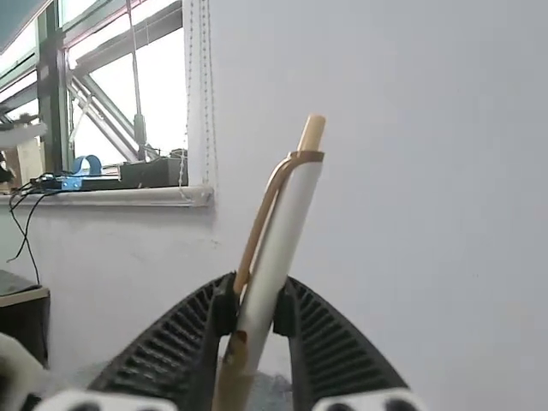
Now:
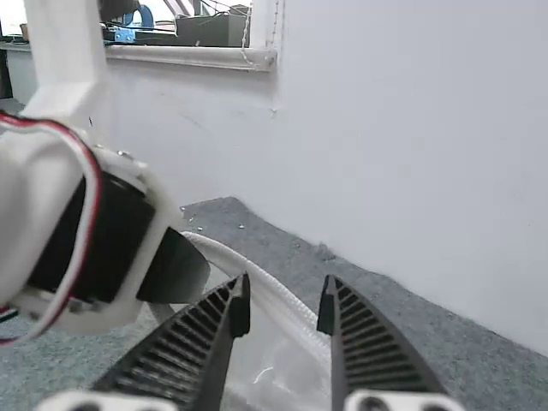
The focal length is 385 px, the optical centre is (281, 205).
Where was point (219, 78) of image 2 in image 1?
[162, 215]
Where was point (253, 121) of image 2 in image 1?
[196, 252]
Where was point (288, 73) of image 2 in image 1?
[225, 205]
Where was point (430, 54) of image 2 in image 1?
[343, 180]
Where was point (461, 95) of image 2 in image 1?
[377, 212]
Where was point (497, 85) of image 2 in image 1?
[404, 201]
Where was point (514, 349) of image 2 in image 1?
out of view
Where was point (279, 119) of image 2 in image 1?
[221, 248]
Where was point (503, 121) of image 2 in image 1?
[417, 232]
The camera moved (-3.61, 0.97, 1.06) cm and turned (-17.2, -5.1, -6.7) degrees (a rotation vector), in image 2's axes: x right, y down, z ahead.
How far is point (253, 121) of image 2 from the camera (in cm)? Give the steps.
In image 1: (196, 252)
Lens distortion: small
Without the rotation = (196, 252) rotated by (17.2, 5.1, 6.7) degrees = (233, 128)
Disparity in x = 233 - 253 = -20 px
Pixels from centre = 233 - 281 = -48 px
Depth = (focal length × move right - pixels from centre × move ahead) / disparity = (385 × (-3.61) - (-48) × 1.06) / (-20) = (-1389.85 - (-50.88)) / (-20) = -1338.97 / (-20) = 66.9 cm
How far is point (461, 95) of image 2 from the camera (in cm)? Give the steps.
In image 1: (377, 212)
Lens distortion: small
Without the rotation = (377, 212) rotated by (17.2, 5.1, 6.7) degrees = (424, 107)
Disparity in x = 424 - 461 = -37 px
Pixels from centre = 424 - 281 = 143 px
Depth = (focal length × move right - pixels from centre × move ahead) / disparity = (385 × (-3.61) - 143 × 1.06) / (-37) = (-1389.85 - 151.58) / (-37) = -1541.43 / (-37) = 41.7 cm
